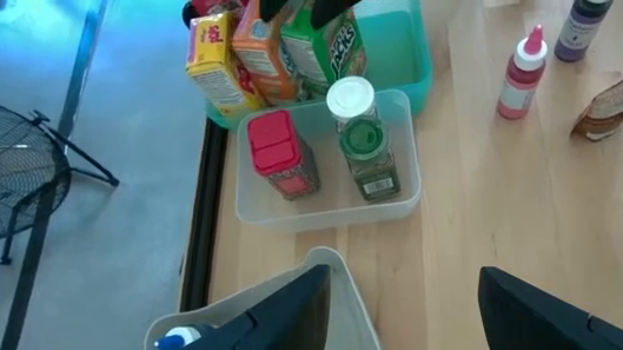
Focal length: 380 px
If grasping right here misses the red-capped jar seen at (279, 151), should the retry be further to the right or left in the camera view?

left

Relative to the gripper in the camera image, which side does the purple bottle seen at (568, 47) occupy, right or left?

right

Hauling the red-capped jar over to the purple bottle seen at (568, 47), which side of the red-capped jar is the leading side, left or right?

right

